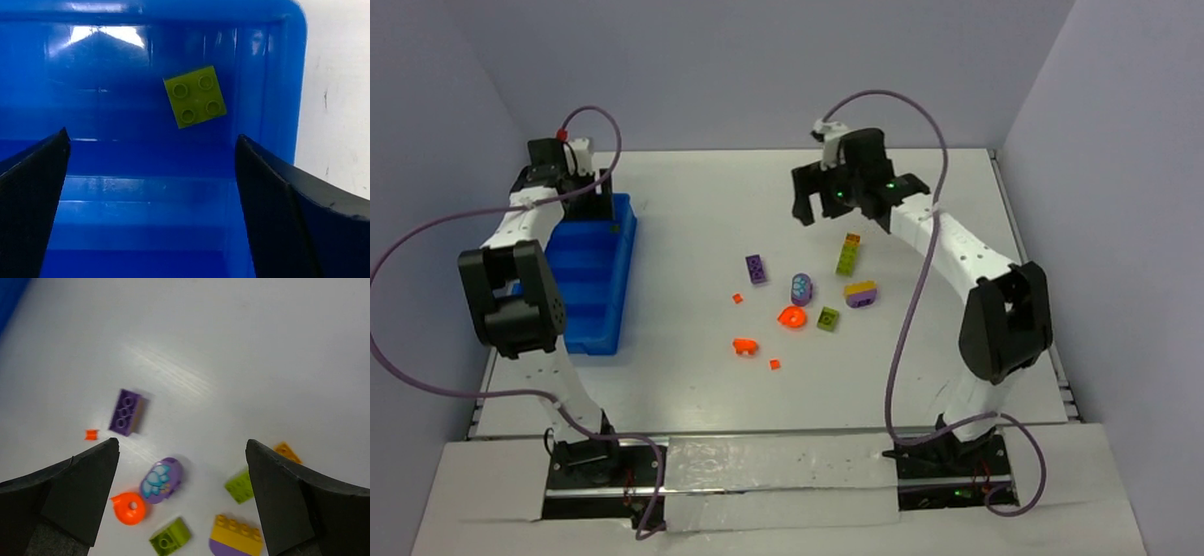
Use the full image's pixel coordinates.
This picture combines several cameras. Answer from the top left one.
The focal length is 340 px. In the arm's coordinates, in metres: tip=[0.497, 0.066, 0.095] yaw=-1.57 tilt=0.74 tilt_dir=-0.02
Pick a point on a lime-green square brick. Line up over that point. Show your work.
Lime-green square brick: at (195, 96)
Going straight down, the gripper lands at: (153, 107)
Error right in the image ≈ 0.027 m
Error up in the image ≈ 0.010 m
Image right, in the arm's axes = (cos(yaw), sin(yaw)) = (cos(-1.57), sin(-1.57)) = (0.001, -1.000)
Image up, in the arm's axes = (-sin(yaw), cos(yaw)) = (1.000, 0.001)
Move = error right · image right + error up · image up = 0.027 · (0.001, -1.000) + 0.010 · (1.000, 0.001) = (0.010, -0.027) m
Goal = tip + move = (0.497, 0.066) + (0.010, -0.027) = (0.507, 0.039) m
Distance to move = √(0.010² + (-0.027)²) = 0.029 m
Lined up already (within 0.02 m)? 0.029 ≥ 0.02, so no
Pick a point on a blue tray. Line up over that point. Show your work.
Blue tray: at (268, 9)
Going straight down, the gripper lands at: (153, 107)
Error right in the image ≈ 0.049 m
Error up in the image ≈ 0.055 m
Image right, in the arm's axes = (cos(yaw), sin(yaw)) = (cos(-1.57), sin(-1.57)) = (0.001, -1.000)
Image up, in the arm's axes = (-sin(yaw), cos(yaw)) = (1.000, 0.001)
Move = error right · image right + error up · image up = 0.049 · (0.001, -1.000) + 0.055 · (1.000, 0.001) = (0.055, -0.049) m
Goal = tip + move = (0.497, 0.066) + (0.055, -0.049) = (0.552, 0.017) m
Distance to move = √(0.055² + (-0.049)²) = 0.074 m
Lined up already (within 0.02 m)? 0.074 ≥ 0.02, so no
